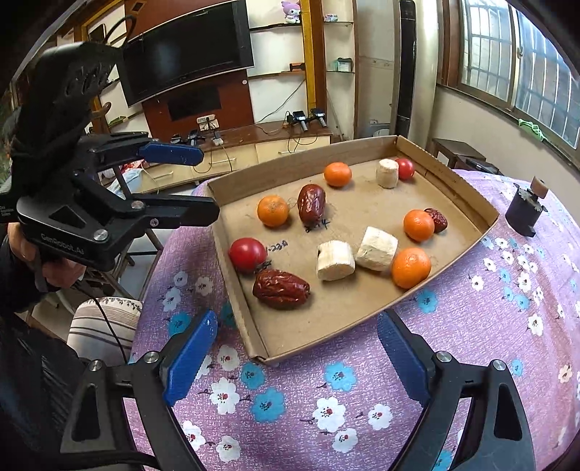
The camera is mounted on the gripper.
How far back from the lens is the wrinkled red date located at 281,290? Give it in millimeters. Looks like 165 millimeters.
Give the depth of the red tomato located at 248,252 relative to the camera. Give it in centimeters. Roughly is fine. The depth is 18 centimeters.
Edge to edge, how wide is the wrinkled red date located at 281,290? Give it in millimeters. Looks like 42 millimeters.
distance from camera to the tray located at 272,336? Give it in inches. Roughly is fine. That's 6 inches.
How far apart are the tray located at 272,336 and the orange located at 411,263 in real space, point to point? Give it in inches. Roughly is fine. Roughly 5 inches.
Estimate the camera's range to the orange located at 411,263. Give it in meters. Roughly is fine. About 0.16 meters.
